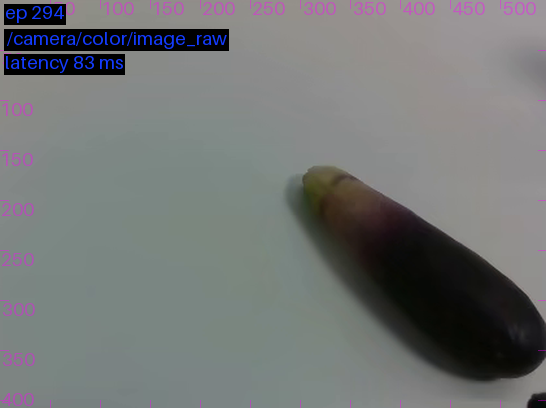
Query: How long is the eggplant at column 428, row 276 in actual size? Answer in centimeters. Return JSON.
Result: {"estimate_cm": 15.2}
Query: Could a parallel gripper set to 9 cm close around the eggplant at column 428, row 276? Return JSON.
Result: {"estimate": true}
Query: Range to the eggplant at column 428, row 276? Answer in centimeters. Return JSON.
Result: {"estimate_cm": 39.2}
